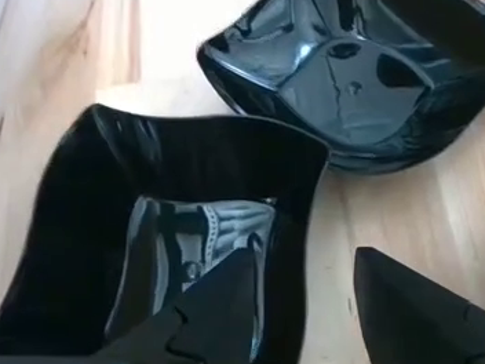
[request] Fingertips to the square plate located at 167,244, what's the distance? Answer in a sentence.
[reply] Distance is 71 mm.
[request] Please tell me how far I should go up or down in the gripper frame to center on the leaf-shaped plate located at 365,58. Tell me briefly.
[reply] Approximately 46 mm up.
[request] how much left or right till im lined up with the leaf-shaped plate located at 365,58
Reply in plain English.
[reply] Roughly 28 mm to the right for the leaf-shaped plate located at 365,58.
[request] What's the approach distance from the fingertips to the leaf-shaped plate located at 365,58? Answer in a sentence.
[reply] I'd say 81 mm.
